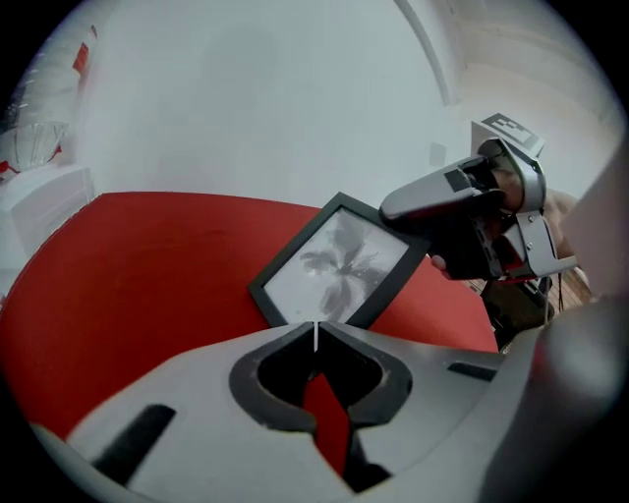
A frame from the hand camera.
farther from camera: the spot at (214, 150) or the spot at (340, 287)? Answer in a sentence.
Of the two, the spot at (214, 150) and the spot at (340, 287), the farther is the spot at (214, 150).
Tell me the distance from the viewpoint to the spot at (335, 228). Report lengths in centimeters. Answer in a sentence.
The z-distance from the camera to the spot at (335, 228) is 14.9 cm.
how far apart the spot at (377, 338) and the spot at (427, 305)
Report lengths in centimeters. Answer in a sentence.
The real-world distance between the spot at (377, 338) and the spot at (427, 305) is approximately 26.0 cm.
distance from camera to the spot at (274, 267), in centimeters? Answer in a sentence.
From where the picture was taken, the spot at (274, 267) is about 15.4 cm away.
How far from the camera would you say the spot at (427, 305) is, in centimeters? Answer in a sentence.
The distance between the lens and the spot at (427, 305) is 25.1 cm.
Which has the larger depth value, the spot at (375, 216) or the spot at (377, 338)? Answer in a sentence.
Of the spot at (375, 216) and the spot at (377, 338), the one sitting further away is the spot at (375, 216).
